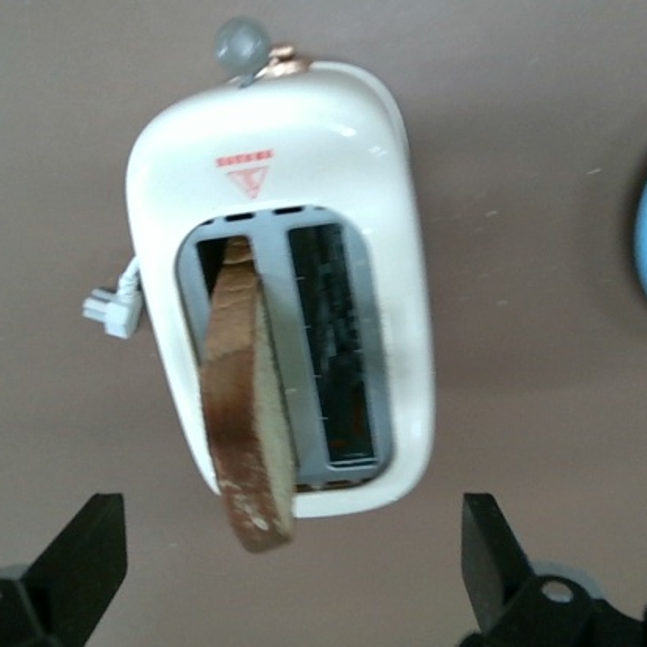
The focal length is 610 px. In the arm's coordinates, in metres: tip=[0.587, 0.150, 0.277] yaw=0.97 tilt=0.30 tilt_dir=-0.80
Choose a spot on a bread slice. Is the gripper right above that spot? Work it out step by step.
Bread slice: pixel (246, 422)
Spot straight below the gripper: (328, 302)
Error right in the picture ≈ -0.024 m
Error up in the picture ≈ -0.009 m
Picture right, in the arm's axes = (cos(yaw), sin(yaw)) = (cos(0.97), sin(0.97)) = (0.565, 0.825)
Picture up, in the arm's axes = (-sin(yaw), cos(yaw)) = (-0.825, 0.565)
Move = error right × picture right + error up × picture up = -0.024 × (0.565, 0.825) + (-0.009) × (-0.825, 0.565) = (-0.006, -0.025) m
Target = tip + move = (0.587, 0.150) + (-0.006, -0.025) = (0.581, 0.125) m
Distance to move = √((-0.006)² + (-0.025)²) = 0.026 m
Lined up (within 0.02 m)? 0.026 ≥ 0.02, so no
